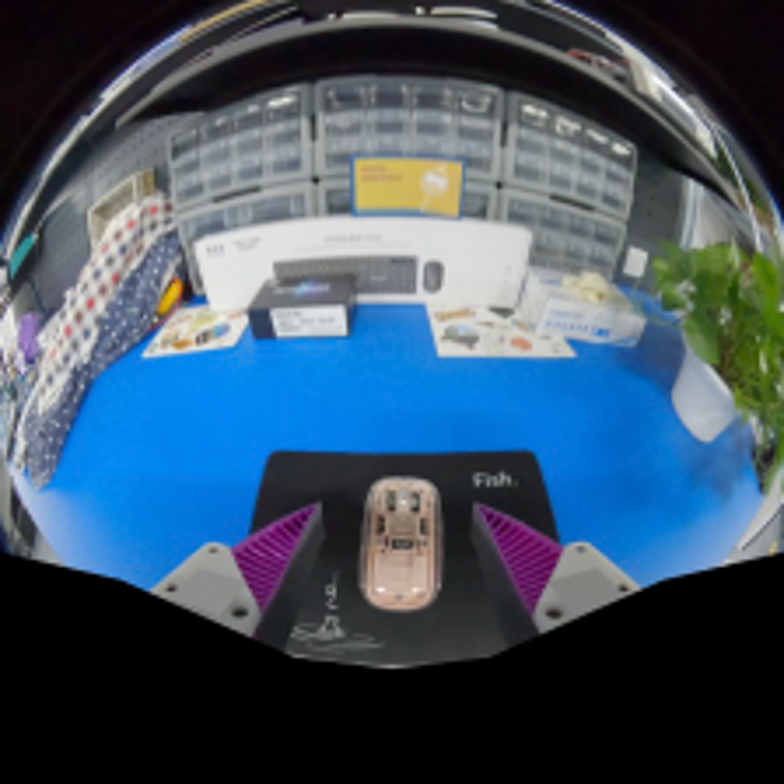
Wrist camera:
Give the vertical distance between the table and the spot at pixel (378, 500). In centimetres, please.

2.0

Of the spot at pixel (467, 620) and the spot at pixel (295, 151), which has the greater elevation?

spot at pixel (295, 151)

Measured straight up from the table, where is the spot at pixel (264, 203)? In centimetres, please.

17.5

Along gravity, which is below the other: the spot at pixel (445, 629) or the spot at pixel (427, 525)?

spot at pixel (445, 629)

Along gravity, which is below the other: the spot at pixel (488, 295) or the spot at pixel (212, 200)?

spot at pixel (488, 295)

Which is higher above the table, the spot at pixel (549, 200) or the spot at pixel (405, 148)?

spot at pixel (405, 148)

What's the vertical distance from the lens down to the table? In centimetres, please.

24.1

